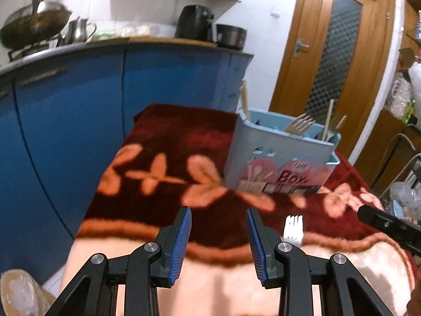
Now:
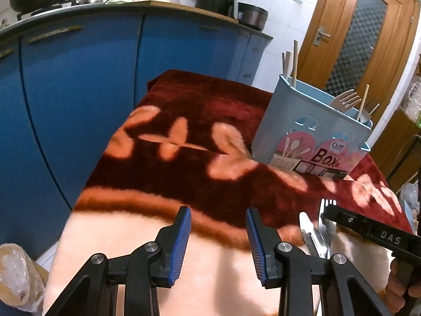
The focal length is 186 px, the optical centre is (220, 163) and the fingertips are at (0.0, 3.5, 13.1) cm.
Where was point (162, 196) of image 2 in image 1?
[145, 223]
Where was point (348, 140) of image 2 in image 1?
[310, 159]
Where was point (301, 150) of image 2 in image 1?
[265, 174]
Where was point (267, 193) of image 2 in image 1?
[235, 216]
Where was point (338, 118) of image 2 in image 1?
[296, 141]
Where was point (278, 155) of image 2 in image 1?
[244, 181]
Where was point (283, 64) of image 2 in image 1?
[242, 98]
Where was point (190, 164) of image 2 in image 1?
[167, 196]
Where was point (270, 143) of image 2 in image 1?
[236, 171]
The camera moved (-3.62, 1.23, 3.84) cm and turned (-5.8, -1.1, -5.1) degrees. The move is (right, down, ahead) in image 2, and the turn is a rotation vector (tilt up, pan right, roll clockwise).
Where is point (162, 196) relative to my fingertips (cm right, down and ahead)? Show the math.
Match in image 1: (145, 223)
Lens distortion: too large to triangulate
Estimated depth ≈ 16.9 cm
Right of the camera ≈ -5.5 cm
Down from the camera ≈ 3.1 cm
Offset = (right, down, depth) - fingertips = (-5.5, 3.1, 16.9) - (0.0, 3.5, 13.1) = (-5.5, -0.4, 3.8) cm
Would the fingertips close on that exact spot? no
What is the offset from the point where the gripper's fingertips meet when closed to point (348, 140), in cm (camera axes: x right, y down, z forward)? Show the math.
Match in image 1: (310, 159)
Lens distortion: too large to triangulate
Estimated depth ≈ 20.9 cm
Right of the camera ≈ 17.7 cm
Down from the camera ≈ -3.1 cm
Offset = (right, down, depth) - fingertips = (17.7, -3.1, 20.9) - (0.0, 3.5, 13.1) = (17.7, -6.6, 7.8) cm
Would the fingertips close on that exact spot? no
